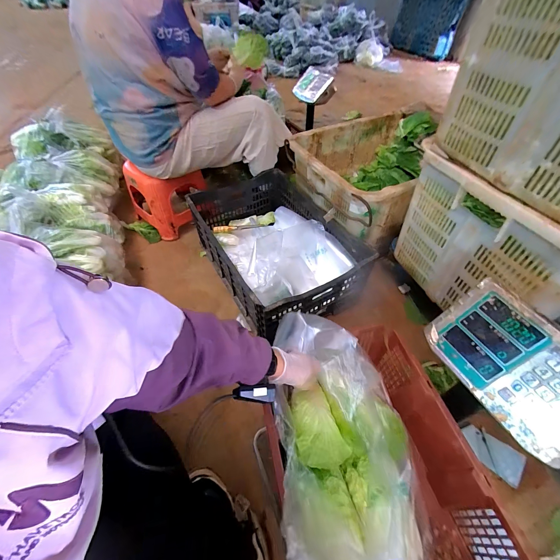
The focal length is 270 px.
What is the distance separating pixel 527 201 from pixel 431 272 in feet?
0.998

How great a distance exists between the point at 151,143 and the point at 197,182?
0.642 feet

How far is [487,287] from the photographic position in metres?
0.461

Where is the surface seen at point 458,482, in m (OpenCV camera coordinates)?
(0.321, 0.364, 0.484)

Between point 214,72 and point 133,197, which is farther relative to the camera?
point 133,197

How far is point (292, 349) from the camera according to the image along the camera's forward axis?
58.1 cm

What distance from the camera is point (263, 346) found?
1.489ft

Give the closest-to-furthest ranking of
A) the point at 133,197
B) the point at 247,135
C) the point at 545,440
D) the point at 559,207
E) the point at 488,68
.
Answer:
the point at 545,440, the point at 559,207, the point at 488,68, the point at 247,135, the point at 133,197

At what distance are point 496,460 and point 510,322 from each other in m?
0.442

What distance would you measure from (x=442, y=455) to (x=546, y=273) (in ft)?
1.260

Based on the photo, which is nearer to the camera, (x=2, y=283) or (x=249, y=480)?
(x=2, y=283)

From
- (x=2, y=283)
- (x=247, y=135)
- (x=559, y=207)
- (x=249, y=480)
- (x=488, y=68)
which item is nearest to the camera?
(x=2, y=283)

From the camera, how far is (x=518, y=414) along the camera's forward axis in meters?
0.402

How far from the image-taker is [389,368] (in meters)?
0.652

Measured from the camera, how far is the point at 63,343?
167mm

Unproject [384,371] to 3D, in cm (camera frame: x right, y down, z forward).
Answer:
(25.7, 22.5, 66.4)

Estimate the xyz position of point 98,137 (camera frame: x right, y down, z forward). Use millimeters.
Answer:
(-879, -693, 1307)

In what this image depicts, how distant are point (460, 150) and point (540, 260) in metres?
0.257

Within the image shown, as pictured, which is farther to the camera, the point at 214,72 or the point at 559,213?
the point at 214,72

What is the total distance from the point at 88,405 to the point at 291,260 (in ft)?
2.419

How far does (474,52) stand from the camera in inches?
18.75

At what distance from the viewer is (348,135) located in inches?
45.27

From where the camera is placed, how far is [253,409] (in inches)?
28.32
